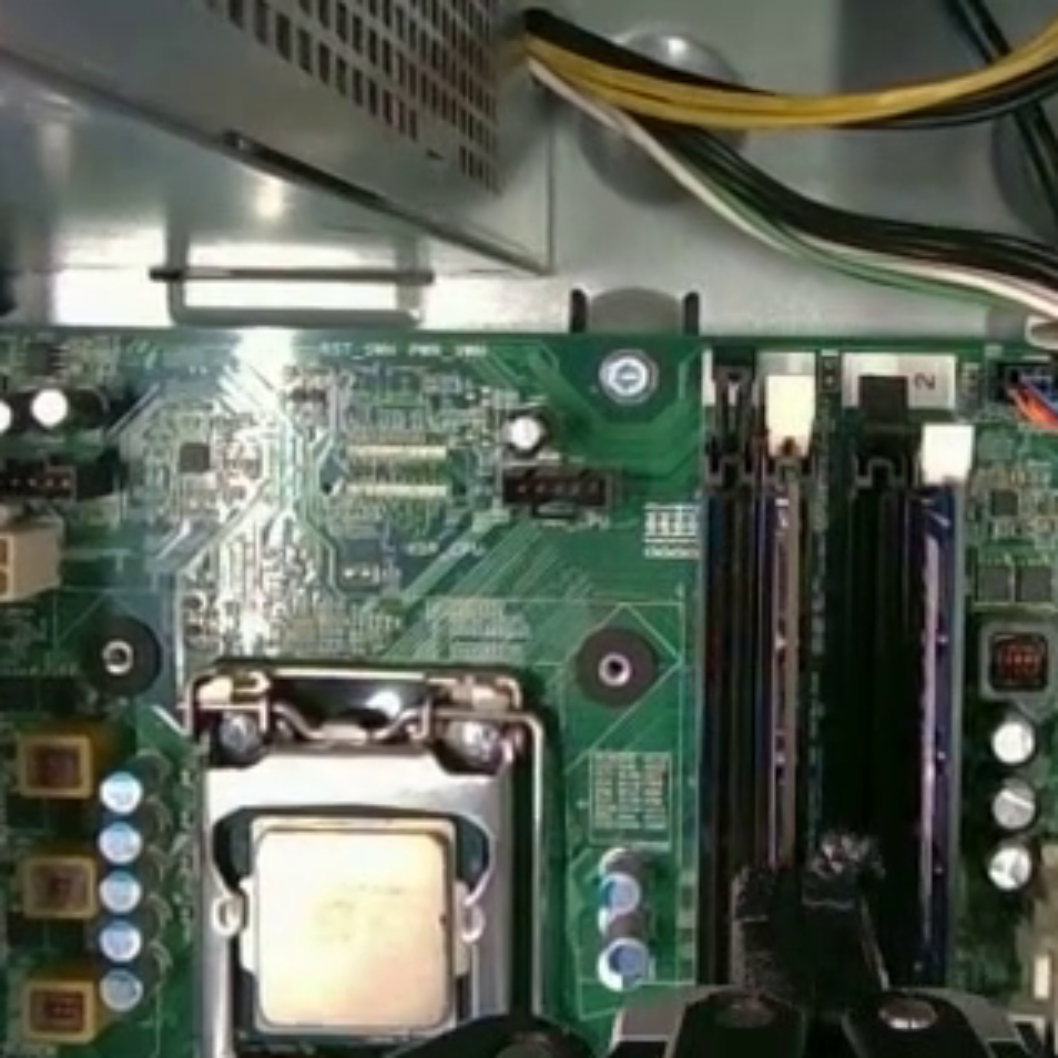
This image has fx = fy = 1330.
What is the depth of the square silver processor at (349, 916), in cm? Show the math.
Real size ≈ 3.3 cm
Edge pixels: (349, 820), (349, 1036)
Apparent size = 1036 − 820 = 216 px
Depth = focal length × real size / apparent size = 1330 × 3.3 / 216 = 20.3 cm
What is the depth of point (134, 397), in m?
0.20
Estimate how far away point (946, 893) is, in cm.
17.9
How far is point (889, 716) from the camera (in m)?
0.18
